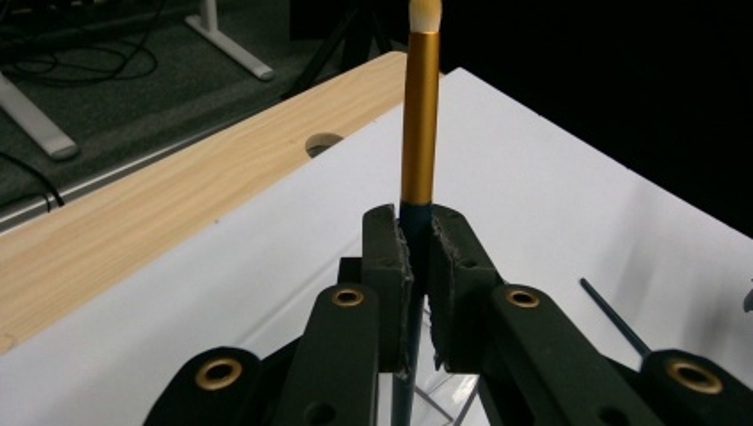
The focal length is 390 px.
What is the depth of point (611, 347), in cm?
30.4
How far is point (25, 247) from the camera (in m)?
0.27
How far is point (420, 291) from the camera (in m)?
0.10
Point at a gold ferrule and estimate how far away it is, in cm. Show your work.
Pixel: (421, 71)
Opposite edges: (415, 203), (424, 33)
Size in pixels = √((424 − 415)² + (203 − 33)²) = 170 px
Actual size ≈ 3.8 cm
Distance from the camera = focal length × actual size ÷ size in pixels = 390 × 3.8 ÷ 170 = 8.7 cm
